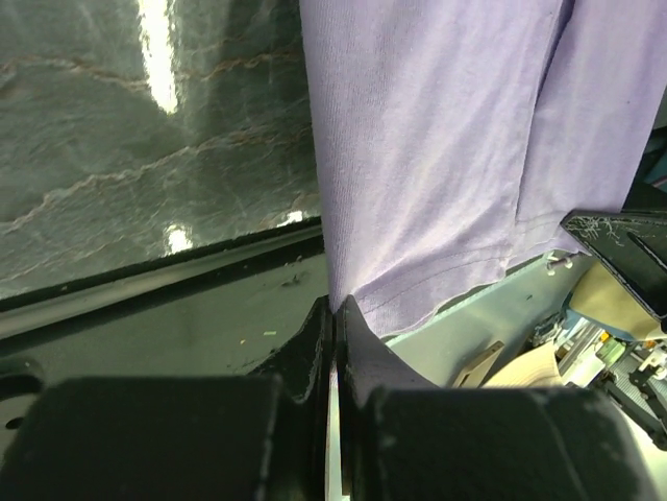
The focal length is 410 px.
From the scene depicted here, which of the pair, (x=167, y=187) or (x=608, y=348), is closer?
(x=167, y=187)

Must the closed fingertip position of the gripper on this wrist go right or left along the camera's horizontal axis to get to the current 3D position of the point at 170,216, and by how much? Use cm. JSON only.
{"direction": "left", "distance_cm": 5.8}

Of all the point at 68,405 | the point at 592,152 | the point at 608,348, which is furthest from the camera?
the point at 608,348

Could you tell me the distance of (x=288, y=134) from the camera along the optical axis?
6.09 inches

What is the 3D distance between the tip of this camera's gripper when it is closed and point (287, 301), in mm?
71

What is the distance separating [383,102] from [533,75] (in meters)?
0.10

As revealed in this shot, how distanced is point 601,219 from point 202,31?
0.819ft

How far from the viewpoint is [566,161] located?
0.751 feet

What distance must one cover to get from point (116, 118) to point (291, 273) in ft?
0.36

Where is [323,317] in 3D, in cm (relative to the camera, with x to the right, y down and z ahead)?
(-0.4, 1.8, 11.5)

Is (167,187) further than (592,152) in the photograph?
No

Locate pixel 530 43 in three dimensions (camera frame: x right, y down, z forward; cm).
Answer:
(8.7, -9.5, 18.3)

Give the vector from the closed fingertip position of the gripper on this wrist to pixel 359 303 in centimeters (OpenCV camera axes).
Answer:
(1.0, 0.2, 1.6)

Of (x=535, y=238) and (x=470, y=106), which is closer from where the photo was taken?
(x=470, y=106)

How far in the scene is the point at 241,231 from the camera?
6.67 inches

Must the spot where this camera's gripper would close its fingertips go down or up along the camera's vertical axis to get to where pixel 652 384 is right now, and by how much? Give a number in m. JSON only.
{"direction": "down", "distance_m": 0.374}

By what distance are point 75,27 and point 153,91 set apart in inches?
0.91

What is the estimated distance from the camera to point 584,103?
21.2cm

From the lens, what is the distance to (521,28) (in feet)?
0.58

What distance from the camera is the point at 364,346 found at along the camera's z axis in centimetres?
9.4

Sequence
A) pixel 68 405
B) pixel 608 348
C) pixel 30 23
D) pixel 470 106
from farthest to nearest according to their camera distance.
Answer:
pixel 608 348
pixel 470 106
pixel 30 23
pixel 68 405

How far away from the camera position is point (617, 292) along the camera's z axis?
59.2 cm

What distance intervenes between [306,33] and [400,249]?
0.09m

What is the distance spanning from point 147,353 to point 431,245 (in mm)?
134

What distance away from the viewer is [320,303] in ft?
0.42

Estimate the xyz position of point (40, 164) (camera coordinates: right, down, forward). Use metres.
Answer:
(-0.082, -0.024, 0.110)

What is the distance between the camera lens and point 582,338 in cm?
125.6
